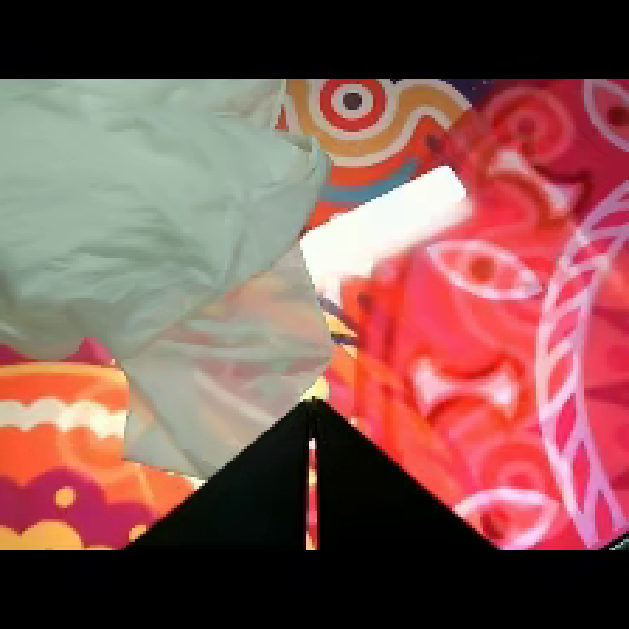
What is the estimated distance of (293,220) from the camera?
60.8 centimetres

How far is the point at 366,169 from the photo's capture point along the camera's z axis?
622mm

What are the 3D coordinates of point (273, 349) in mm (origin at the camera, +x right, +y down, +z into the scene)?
(-17, 21, 571)

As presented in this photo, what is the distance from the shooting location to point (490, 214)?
1.985ft

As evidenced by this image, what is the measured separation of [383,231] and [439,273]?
0.06 metres

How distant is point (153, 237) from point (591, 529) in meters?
0.41

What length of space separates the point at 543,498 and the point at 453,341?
143 millimetres

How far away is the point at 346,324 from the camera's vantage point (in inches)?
22.77

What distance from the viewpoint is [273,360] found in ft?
1.86

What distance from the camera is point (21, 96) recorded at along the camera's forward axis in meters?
0.56

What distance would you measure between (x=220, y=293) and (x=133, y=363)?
0.310ft

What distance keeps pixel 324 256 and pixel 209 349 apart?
0.13m

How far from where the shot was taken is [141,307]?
55.6 centimetres

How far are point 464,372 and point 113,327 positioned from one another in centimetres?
29.4

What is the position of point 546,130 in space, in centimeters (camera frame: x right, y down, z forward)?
(23.6, -18.1, 62.8)

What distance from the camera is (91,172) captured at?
53.7cm

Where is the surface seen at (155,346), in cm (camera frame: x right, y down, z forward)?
(-11.7, 1.9, 57.3)

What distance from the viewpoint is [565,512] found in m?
0.53
